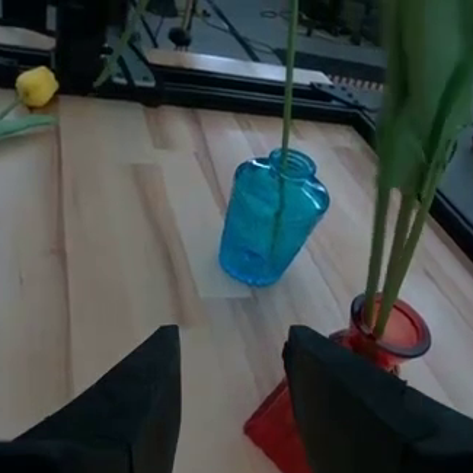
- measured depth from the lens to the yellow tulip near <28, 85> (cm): 46.8
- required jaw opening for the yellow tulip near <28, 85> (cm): 4.3
